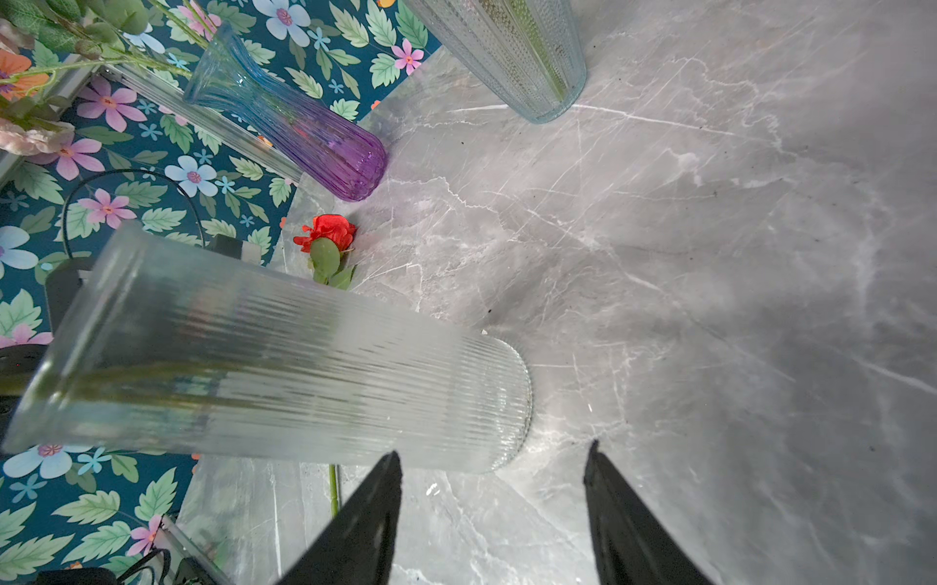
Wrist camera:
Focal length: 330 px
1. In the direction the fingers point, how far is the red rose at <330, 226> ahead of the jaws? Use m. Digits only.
0.378
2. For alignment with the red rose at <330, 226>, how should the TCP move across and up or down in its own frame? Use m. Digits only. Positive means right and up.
-0.215, -0.052
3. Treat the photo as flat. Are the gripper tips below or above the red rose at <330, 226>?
below
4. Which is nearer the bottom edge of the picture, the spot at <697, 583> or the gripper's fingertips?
the spot at <697, 583>
